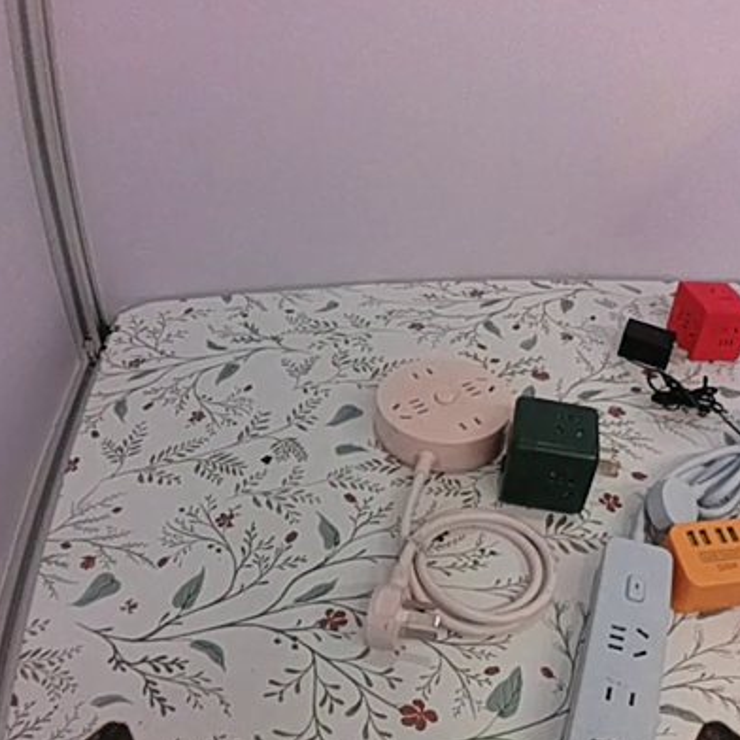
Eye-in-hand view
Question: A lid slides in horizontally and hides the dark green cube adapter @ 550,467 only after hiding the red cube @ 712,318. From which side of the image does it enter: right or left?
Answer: right

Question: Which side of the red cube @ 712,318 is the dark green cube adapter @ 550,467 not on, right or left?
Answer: right

